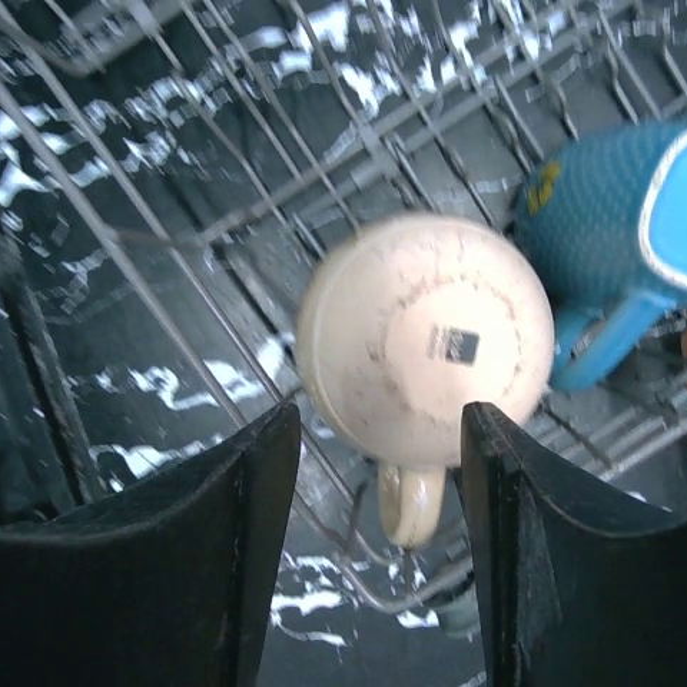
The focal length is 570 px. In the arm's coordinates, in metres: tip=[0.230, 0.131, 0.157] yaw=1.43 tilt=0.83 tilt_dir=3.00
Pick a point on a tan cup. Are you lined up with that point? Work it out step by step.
Tan cup: pixel (425, 315)
Spot straight below the gripper: (384, 394)
Error right in the picture ≈ 0.013 m
Error up in the picture ≈ 0.026 m
Picture right, in the arm's axes = (cos(yaw), sin(yaw)) = (cos(1.43), sin(1.43)) = (0.140, 0.990)
Picture up, in the arm's axes = (-sin(yaw), cos(yaw)) = (-0.990, 0.140)
Move = error right × picture right + error up × picture up = 0.013 × (0.140, 0.990) + 0.026 × (-0.990, 0.140) = (-0.024, 0.017) m
Goal = tip + move = (0.230, 0.131) + (-0.024, 0.017) = (0.206, 0.148) m
Distance to move = √((-0.024)² + 0.017²) = 0.029 m
Lined up (within 0.02 m)? 0.029 ≥ 0.02, so no
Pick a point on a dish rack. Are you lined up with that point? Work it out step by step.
Dish rack: pixel (530, 75)
Spot straight below the gripper: (384, 394)
Error right in the picture ≈ 0.069 m
Error up in the picture ≈ 0.146 m
Picture right, in the arm's axes = (cos(yaw), sin(yaw)) = (cos(1.43), sin(1.43)) = (0.140, 0.990)
Picture up, in the arm's axes = (-sin(yaw), cos(yaw)) = (-0.990, 0.140)
Move = error right × picture right + error up × picture up = 0.069 × (0.140, 0.990) + 0.146 × (-0.990, 0.140) = (-0.135, 0.089) m
Goal = tip + move = (0.230, 0.131) + (-0.135, 0.089) = (0.095, 0.220) m
Distance to move = √((-0.135)² + 0.089²) = 0.162 m
Lined up (within 0.02 m)? 0.162 ≥ 0.02, so no
